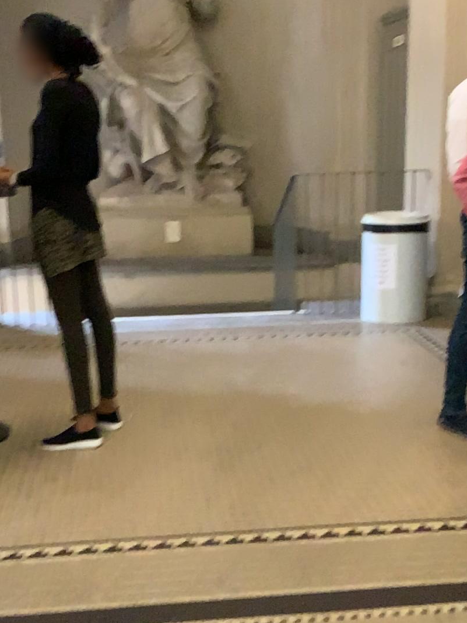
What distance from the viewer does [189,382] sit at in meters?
4.97

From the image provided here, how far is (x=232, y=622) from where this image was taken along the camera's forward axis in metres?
2.60

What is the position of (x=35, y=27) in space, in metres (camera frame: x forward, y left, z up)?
(3.73, 0.79, 1.13)

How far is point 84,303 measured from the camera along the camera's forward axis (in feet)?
12.9

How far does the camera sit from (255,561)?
9.67ft

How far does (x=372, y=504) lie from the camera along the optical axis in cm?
337

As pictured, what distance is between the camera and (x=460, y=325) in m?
3.76

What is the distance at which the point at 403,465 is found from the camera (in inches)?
148

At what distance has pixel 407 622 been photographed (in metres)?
2.58

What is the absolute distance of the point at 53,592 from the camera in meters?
2.77

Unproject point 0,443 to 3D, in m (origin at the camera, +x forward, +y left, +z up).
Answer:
(4.11, 1.03, -0.58)

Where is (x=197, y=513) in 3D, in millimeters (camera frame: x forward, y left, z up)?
(3324, 127, -723)
